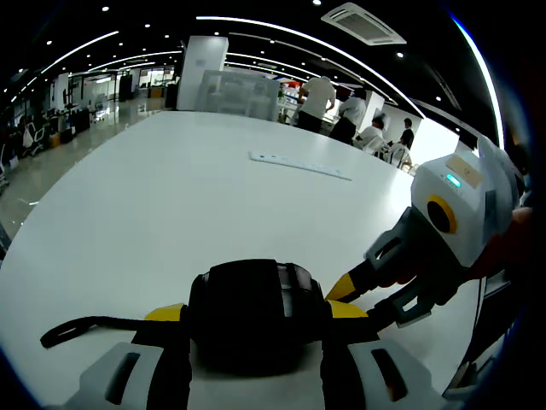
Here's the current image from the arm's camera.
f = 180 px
[request] Estimate depth: pixel (313, 283).
[reply] Estimated at 9.3 cm.
[request] What is the distance between the camera and pixel (221, 207)?
[reply] Approximately 24.0 cm.
[request] camera to pixel (405, 152) distance pls
[reply] Pixel (405, 152) sits about 242.3 cm away.
[request] In this picture, how far from the camera is pixel (307, 202)?
[reply] About 30.2 cm.
[request] Estimate the real-world distance between pixel (202, 263) and pixel (221, 207).
[reply] About 9.3 cm, straight-line.
[request] When you look at this picture and think about how far things are from the camera, which would you say is nearer, pixel (202, 263) or pixel (132, 108)?
[reply] Pixel (202, 263) is closest.
[request] Please give distance of pixel (307, 202) from pixel (182, 130).
[reply] That's roughly 42.8 cm.
[request] I want to know how far pixel (182, 130) is from the camera.
[reply] It's 46.5 cm away.
